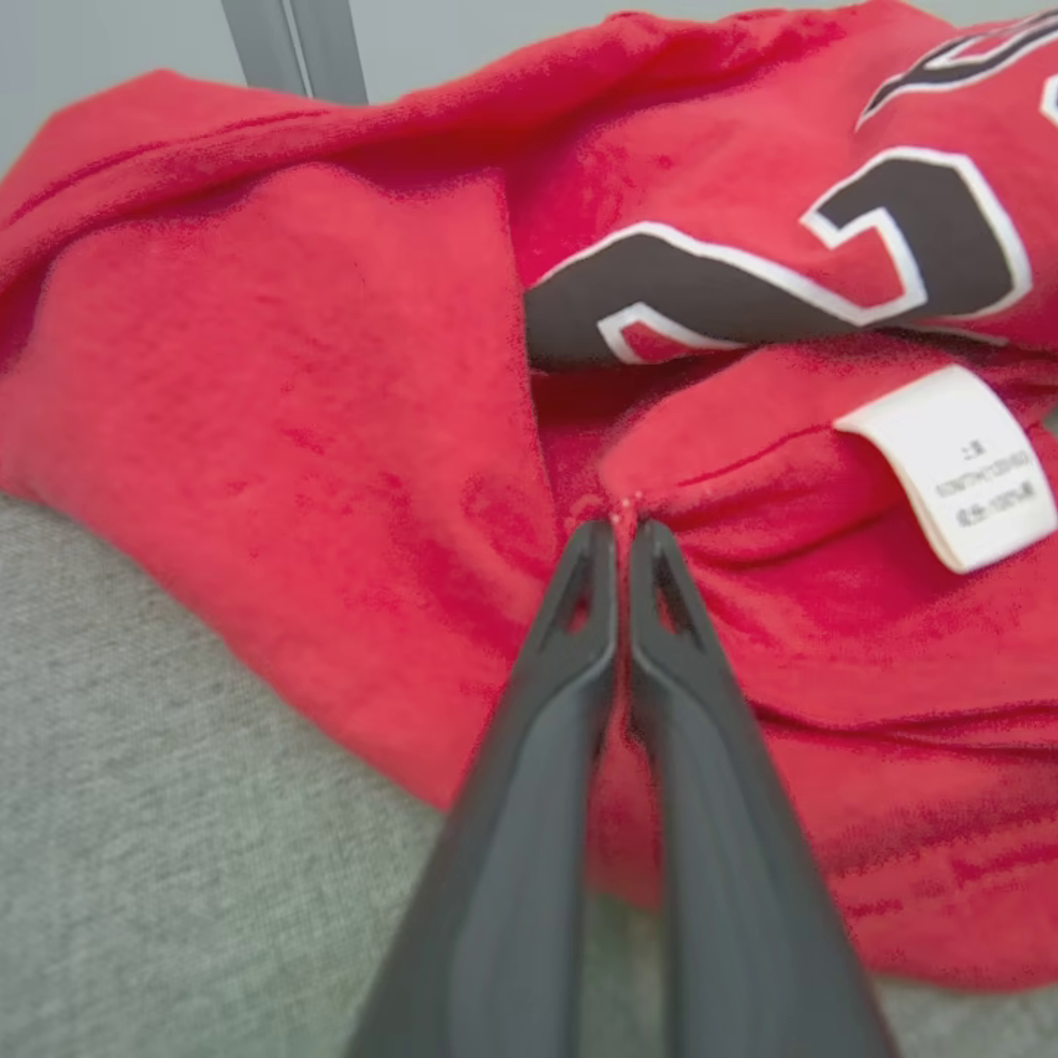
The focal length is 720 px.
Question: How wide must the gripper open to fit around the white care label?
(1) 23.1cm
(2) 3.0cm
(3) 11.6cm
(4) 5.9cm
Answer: 2

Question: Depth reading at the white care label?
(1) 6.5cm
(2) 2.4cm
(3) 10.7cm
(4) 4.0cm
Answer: 3

